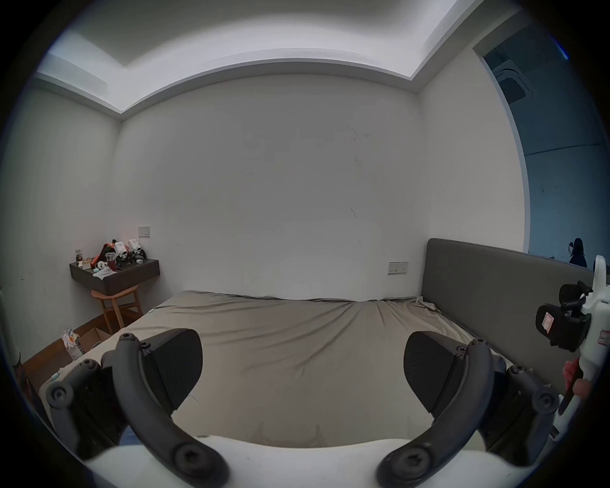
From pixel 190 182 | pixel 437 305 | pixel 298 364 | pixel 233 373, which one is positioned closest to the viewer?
pixel 233 373

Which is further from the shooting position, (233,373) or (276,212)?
(276,212)

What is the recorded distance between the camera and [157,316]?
808 millimetres

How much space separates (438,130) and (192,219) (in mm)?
2090

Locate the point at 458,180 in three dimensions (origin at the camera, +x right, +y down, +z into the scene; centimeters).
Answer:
(105.5, -44.0, 90.2)

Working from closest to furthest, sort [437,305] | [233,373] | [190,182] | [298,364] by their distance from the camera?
[233,373] → [298,364] → [437,305] → [190,182]

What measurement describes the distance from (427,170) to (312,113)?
1037mm

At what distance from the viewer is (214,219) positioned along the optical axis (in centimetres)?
124.3

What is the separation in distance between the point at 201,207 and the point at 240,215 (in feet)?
1.101

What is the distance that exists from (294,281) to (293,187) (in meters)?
0.669

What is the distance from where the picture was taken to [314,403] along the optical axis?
17.48 inches

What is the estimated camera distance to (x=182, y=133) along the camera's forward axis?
114.1cm

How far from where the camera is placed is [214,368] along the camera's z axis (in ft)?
1.817

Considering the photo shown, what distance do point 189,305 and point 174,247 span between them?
1.788ft

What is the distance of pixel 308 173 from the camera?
47.75 inches

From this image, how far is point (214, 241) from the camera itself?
1.264 metres

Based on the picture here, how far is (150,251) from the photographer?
126.2 cm

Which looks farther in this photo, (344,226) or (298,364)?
(344,226)

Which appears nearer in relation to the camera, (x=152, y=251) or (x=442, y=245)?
(x=442, y=245)

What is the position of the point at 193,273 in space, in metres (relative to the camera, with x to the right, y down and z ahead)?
(-0.920, 0.238, 1.295)

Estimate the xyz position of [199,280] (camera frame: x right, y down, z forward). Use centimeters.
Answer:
(-86.4, 29.1, 130.2)

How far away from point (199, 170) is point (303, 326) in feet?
4.437

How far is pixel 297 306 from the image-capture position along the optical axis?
1200 millimetres
